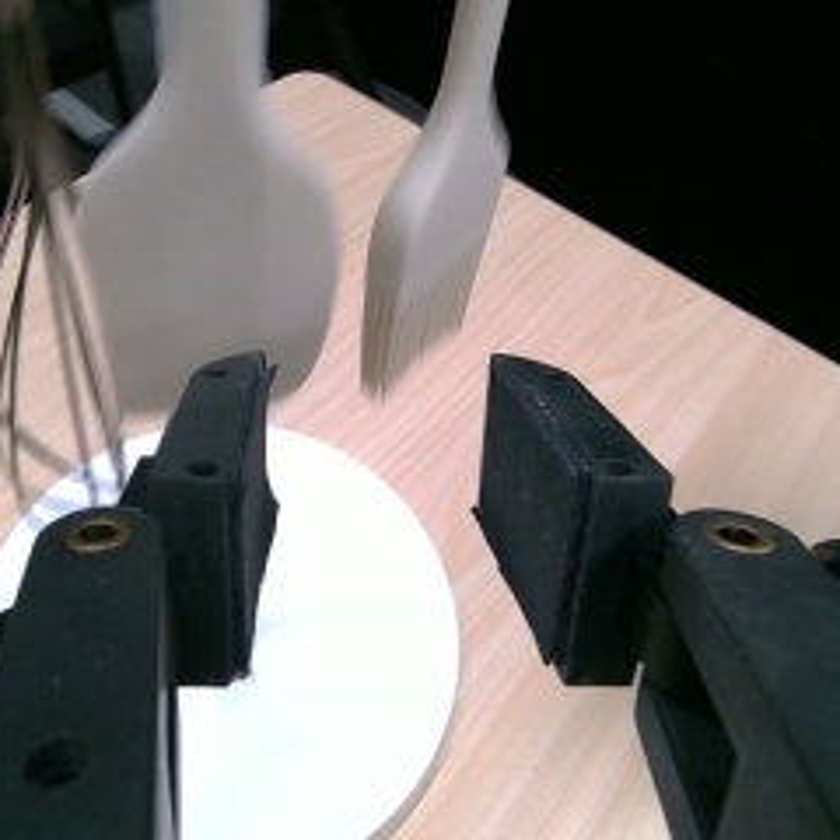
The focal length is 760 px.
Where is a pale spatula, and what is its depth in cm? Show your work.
Position in the image: (208, 211)
Endpoints: (82, 225), (319, 178)
Size in the image = √((319 − 82)² + (225 − 178)²) = 242 px
Actual size ≈ 3.8 cm
Distance from the camera = focal length × actual size / size in the image = 760 × 3.8 / 242 = 11.9 cm
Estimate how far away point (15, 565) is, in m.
0.337
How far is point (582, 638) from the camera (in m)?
0.086
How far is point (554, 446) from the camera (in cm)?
8.7
